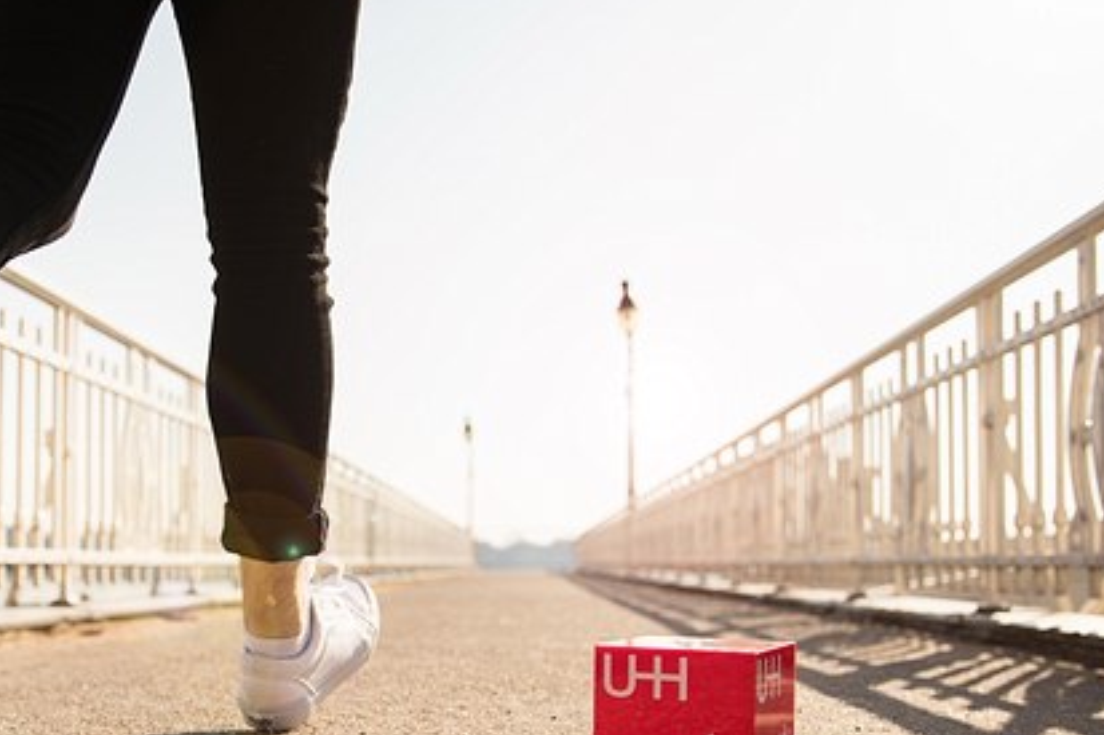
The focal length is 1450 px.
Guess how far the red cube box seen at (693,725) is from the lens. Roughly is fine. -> Depth: 40 inches.
